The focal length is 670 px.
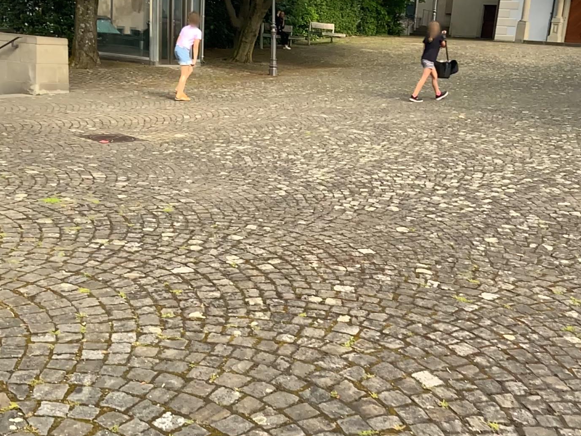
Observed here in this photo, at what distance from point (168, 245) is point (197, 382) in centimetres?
167

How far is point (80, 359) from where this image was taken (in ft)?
8.10

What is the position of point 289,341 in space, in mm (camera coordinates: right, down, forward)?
(-4, 502, 2759)

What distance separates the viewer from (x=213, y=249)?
395 cm

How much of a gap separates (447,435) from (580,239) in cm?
286

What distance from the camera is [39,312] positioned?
2.87m

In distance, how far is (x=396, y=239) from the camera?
14.4 feet

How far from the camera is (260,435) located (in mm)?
2065

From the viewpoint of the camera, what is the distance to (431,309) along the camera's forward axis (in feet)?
10.6

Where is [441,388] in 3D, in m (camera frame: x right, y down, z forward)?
(0.55, 0.62, 2.44)

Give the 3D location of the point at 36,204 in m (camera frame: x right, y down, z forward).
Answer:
(-1.74, -0.09, 4.69)

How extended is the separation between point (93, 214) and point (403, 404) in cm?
287

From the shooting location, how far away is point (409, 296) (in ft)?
11.1

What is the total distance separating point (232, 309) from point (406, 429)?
44.8 inches

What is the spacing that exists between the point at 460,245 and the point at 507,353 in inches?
62.3

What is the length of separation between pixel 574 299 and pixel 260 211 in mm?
2240

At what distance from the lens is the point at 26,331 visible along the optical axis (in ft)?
8.77

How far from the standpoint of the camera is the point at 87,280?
330 cm
